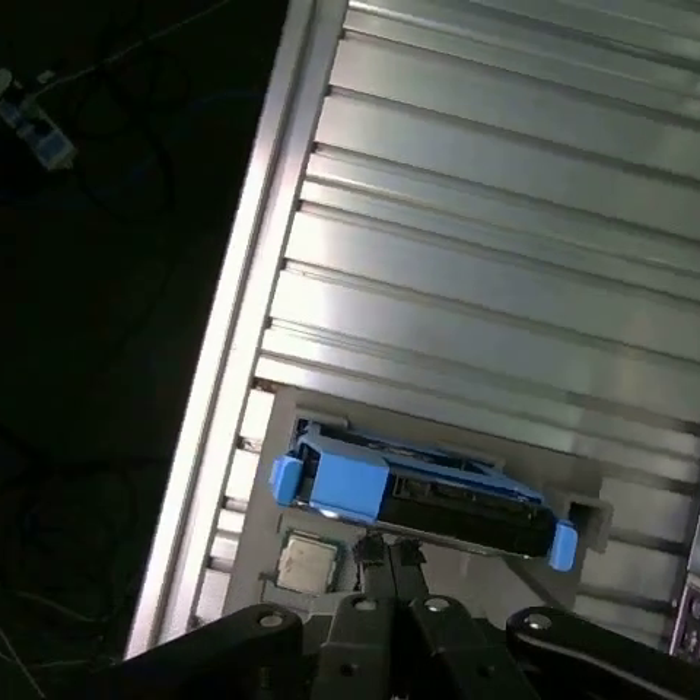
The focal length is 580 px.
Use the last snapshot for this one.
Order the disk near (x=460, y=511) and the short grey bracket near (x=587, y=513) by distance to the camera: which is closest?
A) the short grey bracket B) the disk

B)

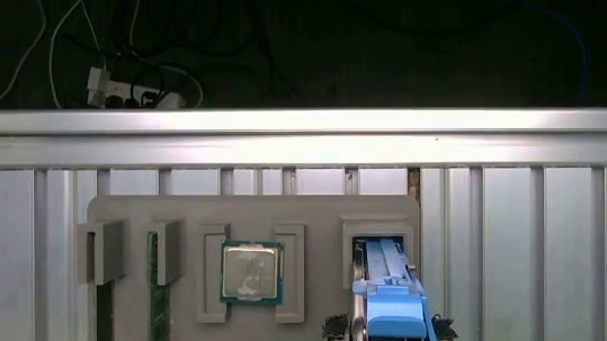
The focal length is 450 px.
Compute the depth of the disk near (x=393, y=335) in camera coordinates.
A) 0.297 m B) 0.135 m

B)

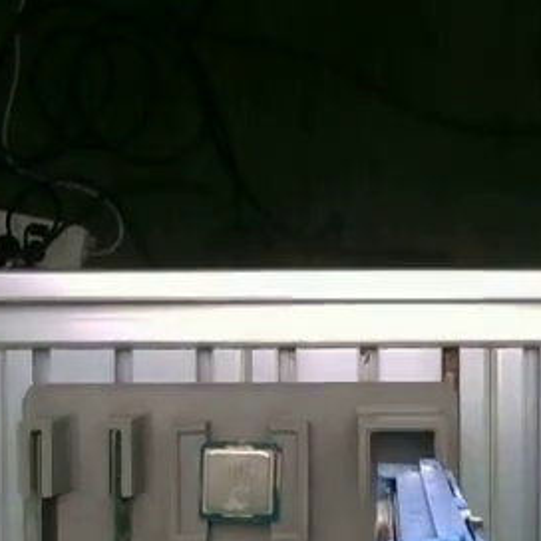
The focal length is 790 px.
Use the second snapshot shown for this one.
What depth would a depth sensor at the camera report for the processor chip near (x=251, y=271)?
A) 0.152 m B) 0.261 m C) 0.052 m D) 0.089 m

B)

